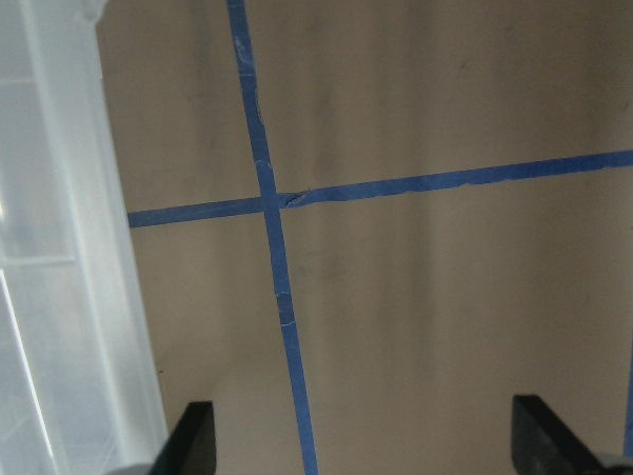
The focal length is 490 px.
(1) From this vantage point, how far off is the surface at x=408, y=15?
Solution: 27.3 centimeters
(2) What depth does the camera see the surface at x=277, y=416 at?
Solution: 35.3 centimeters
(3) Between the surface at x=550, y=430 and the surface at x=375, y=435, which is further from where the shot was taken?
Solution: The surface at x=375, y=435
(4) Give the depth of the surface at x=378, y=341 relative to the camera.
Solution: 33.5 centimeters
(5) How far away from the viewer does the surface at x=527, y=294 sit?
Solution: 32.4 centimeters
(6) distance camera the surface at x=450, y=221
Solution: 30.9 centimeters
